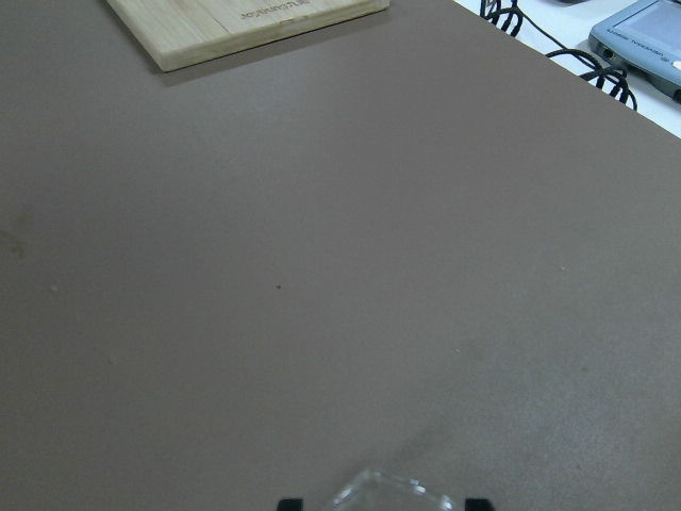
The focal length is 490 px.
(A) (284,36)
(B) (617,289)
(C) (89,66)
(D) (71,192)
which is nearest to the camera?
(B) (617,289)

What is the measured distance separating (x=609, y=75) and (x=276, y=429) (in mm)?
506

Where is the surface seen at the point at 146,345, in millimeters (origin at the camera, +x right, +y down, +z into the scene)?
(-102, 48, 258)

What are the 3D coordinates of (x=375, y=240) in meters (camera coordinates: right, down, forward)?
(0.021, -0.009, 0.311)

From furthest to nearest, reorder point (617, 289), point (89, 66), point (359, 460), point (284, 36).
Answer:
point (284, 36)
point (89, 66)
point (617, 289)
point (359, 460)

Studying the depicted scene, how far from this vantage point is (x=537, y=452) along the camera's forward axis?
23.6 cm

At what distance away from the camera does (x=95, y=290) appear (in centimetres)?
27.6

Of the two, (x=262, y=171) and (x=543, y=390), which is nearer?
(x=543, y=390)

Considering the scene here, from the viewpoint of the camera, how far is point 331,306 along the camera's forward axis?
0.917ft

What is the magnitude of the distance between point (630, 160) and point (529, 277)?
155mm

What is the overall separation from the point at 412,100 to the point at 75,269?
0.279 meters

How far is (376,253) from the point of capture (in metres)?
0.304

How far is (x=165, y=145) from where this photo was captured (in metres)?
0.353

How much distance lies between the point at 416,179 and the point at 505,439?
0.594 feet

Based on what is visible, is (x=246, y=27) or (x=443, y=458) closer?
(x=443, y=458)

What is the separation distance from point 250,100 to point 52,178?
0.154 m

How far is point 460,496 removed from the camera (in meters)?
0.222

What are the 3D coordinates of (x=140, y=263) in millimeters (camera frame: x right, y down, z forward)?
(-118, 6, 289)

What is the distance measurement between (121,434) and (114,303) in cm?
7.4

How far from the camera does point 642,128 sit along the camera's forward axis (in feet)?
1.313

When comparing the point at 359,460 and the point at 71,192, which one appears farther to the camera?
the point at 71,192

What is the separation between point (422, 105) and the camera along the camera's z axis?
401mm

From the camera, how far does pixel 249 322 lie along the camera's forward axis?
270 mm
